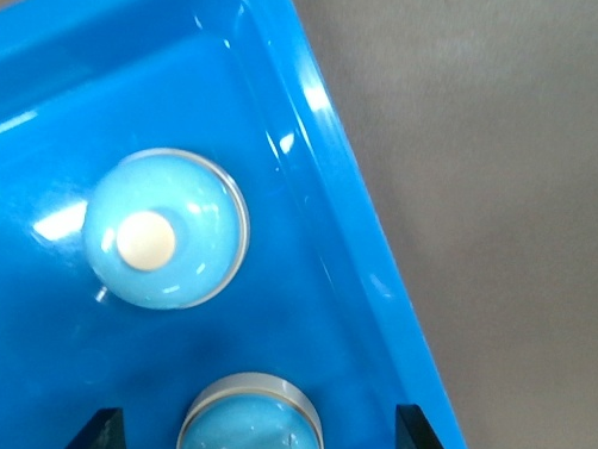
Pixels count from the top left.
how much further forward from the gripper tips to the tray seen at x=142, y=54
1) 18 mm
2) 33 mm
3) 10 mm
2
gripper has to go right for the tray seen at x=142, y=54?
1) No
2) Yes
1
